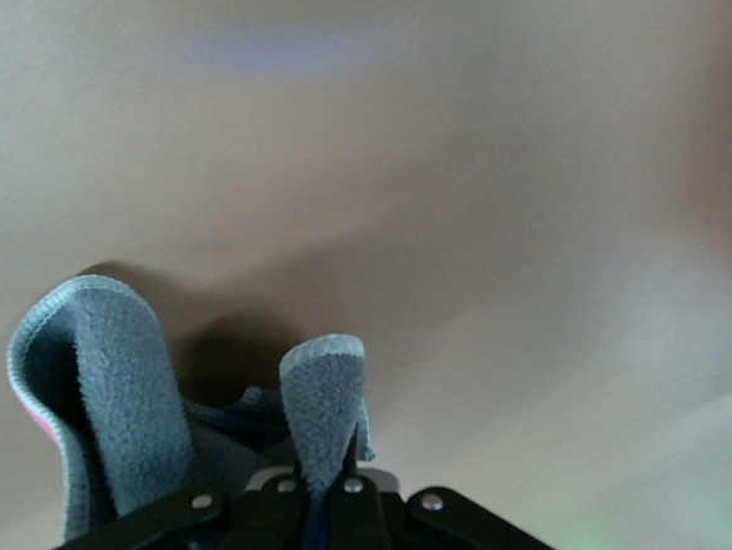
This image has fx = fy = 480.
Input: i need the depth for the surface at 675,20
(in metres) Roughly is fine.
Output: About 0.18 metres.
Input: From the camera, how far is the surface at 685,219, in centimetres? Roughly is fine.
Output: About 23 centimetres.
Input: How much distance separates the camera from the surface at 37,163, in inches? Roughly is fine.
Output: About 6 inches.
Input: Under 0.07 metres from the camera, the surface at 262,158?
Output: No.
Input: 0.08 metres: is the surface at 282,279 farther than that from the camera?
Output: Yes.
